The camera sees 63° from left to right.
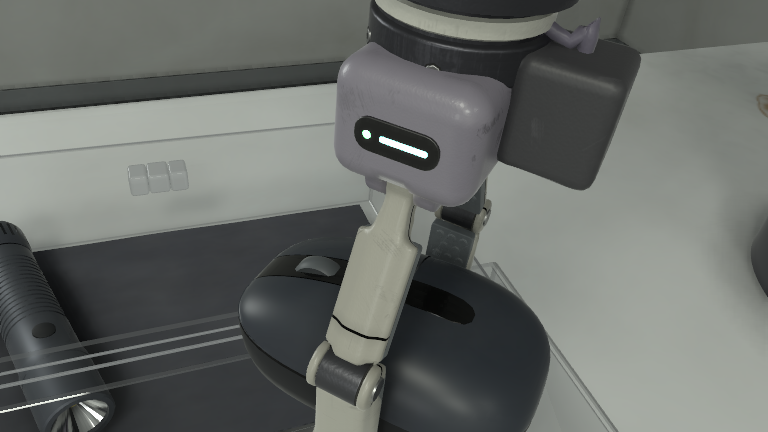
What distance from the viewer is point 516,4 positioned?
110mm

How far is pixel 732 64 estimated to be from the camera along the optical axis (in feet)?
2.551

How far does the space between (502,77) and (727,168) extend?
539 mm

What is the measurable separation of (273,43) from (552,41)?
2.385 meters

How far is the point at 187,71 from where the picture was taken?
231.9cm

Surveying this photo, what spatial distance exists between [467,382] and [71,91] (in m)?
2.363

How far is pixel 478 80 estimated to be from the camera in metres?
0.120

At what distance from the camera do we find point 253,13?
2283mm

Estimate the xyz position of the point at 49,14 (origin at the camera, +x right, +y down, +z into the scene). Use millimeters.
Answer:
(-1090, -657, 2024)

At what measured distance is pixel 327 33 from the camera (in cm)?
244.5

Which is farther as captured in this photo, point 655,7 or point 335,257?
point 655,7

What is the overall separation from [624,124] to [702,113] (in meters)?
0.105

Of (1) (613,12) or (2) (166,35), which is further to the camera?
(1) (613,12)

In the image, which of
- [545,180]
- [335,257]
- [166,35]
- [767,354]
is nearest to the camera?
[335,257]

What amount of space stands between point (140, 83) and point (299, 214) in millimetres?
2058

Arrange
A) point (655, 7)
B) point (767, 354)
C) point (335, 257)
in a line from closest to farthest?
point (335, 257) < point (767, 354) < point (655, 7)

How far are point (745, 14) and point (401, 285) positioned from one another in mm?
2791

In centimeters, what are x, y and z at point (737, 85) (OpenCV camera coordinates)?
(41.4, -15.3, 72.7)

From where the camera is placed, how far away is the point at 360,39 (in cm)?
251.7

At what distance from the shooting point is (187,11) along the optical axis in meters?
2.187

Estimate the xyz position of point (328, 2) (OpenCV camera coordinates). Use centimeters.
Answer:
(-21.2, -81.4, 236.9)

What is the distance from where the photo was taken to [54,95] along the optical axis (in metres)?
2.174

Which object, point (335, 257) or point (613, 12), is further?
point (613, 12)
